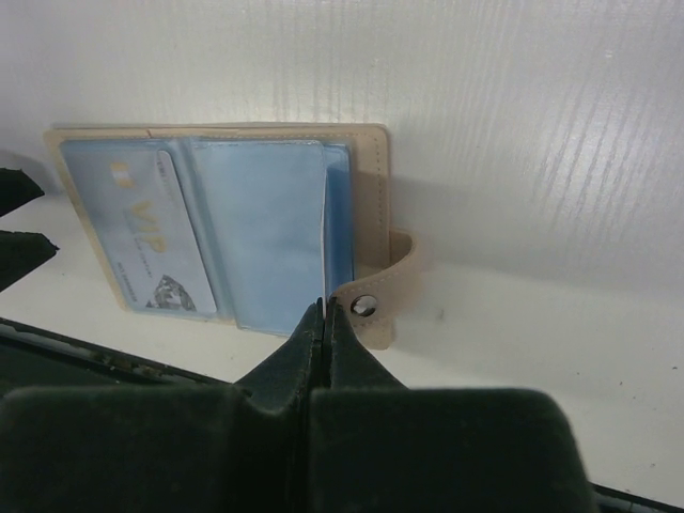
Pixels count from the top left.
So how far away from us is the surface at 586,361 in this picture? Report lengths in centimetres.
17.3
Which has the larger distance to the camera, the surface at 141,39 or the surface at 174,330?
surface at 174,330
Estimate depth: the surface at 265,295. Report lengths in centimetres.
19.8
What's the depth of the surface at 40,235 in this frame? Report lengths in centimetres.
17.6
